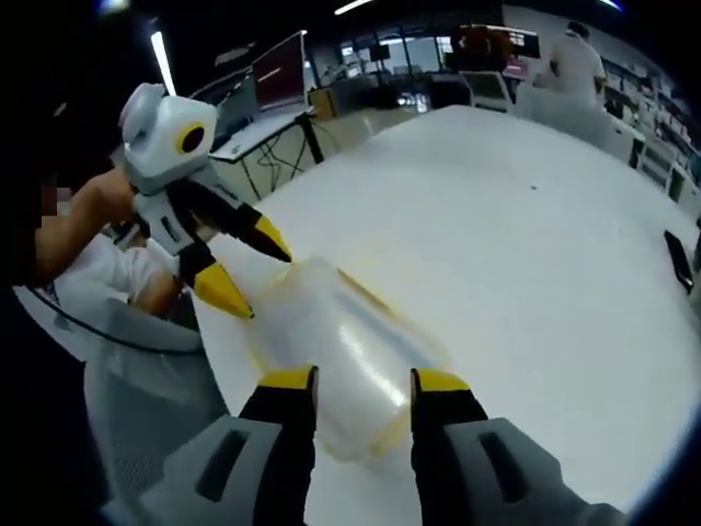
Please compare the point at (352, 95) and the point at (498, 271) and say which is nearer to the camera.
Answer:
The point at (498, 271)
Report the depth value at the point at (368, 229). A rough figure will do.
Answer:
About 35 centimetres
In this picture, how far from the camera is the point at (452, 213)? A rough figure will do.
Answer:
About 33 centimetres
the depth at the point at (498, 322)? A rough figure will do.
Answer:
About 21 centimetres
Straight-line distance, the point at (498, 322) to the point at (174, 382)? A rough figure will do.
Answer:
About 39 centimetres
What is the depth value of the point at (463, 288)? A rough figure will do.
Answer:
About 24 centimetres
What depth would a depth sensor at the camera report for the point at (174, 382)? A rough figure will do.
Answer:
About 19 centimetres
